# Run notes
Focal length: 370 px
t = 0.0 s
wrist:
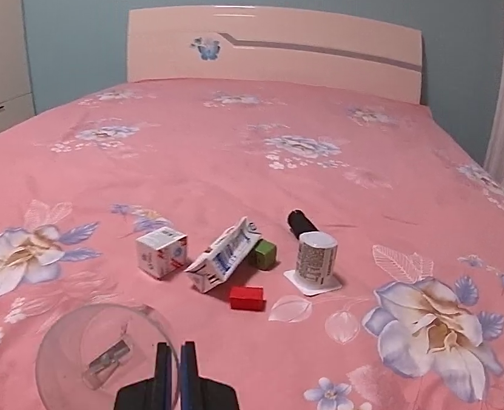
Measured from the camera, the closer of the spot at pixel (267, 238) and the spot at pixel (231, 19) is the spot at pixel (267, 238).
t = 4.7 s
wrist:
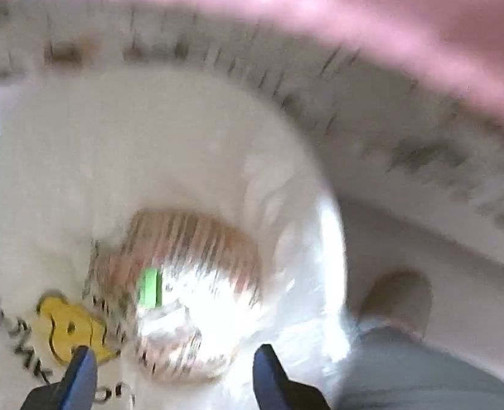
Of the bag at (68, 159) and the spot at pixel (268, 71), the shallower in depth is the spot at pixel (268, 71).
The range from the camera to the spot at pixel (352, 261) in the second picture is 457 millimeters.
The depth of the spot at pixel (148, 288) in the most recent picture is 401 millimeters.
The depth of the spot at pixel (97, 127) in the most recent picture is 239 millimeters.
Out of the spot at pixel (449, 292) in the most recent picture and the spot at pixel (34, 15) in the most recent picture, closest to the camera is the spot at pixel (34, 15) in the most recent picture.
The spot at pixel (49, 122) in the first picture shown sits 1263 millimeters from the camera.
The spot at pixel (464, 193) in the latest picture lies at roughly 184 millimeters from the camera.
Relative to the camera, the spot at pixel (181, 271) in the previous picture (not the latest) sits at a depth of 491 millimeters.
